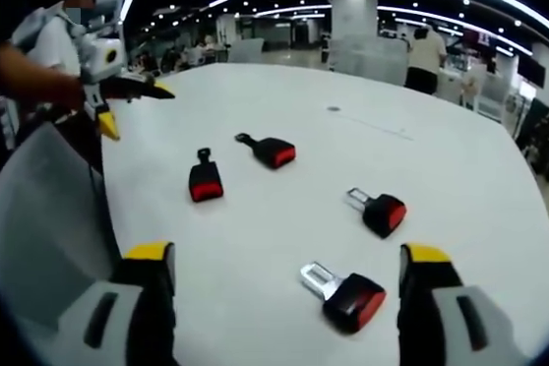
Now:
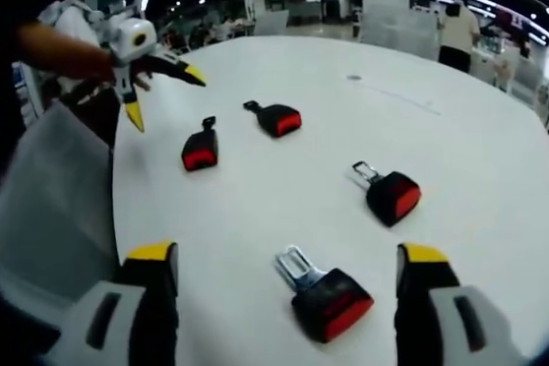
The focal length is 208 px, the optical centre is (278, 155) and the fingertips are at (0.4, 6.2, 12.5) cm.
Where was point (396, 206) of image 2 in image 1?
[389, 221]
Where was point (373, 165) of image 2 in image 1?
[365, 190]
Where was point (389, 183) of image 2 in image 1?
[380, 204]
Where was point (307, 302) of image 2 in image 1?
[335, 303]
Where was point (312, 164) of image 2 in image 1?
[311, 192]
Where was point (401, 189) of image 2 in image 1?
[391, 207]
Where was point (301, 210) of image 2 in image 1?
[311, 231]
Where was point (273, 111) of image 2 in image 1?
[268, 144]
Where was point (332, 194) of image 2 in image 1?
[333, 216]
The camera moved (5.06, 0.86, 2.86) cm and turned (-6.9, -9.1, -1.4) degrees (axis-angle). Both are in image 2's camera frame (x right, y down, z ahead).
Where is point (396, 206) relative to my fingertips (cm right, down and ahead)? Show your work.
Same point in image 1: (389, 221)
Lens distortion: too large to triangulate
Depth: about 16.6 cm
Right of the camera: about 10.9 cm
Down from the camera: about 4.7 cm
Offset = (right, down, depth) - fingertips = (10.9, 4.7, 16.6) - (0.4, 6.2, 12.5) = (10.5, -1.5, 4.1) cm
Would the fingertips close on that exact spot? no
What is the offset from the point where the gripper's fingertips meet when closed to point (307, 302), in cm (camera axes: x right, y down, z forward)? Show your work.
Same point in image 1: (335, 303)
Lens distortion: too large to triangulate
Depth: about 11.6 cm
Right of the camera: about 2.0 cm
Down from the camera: about 10.2 cm
Offset = (right, down, depth) - fingertips = (2.0, 10.2, 11.6) - (0.4, 6.2, 12.5) = (1.6, 4.0, -0.9) cm
Would the fingertips close on that exact spot? no
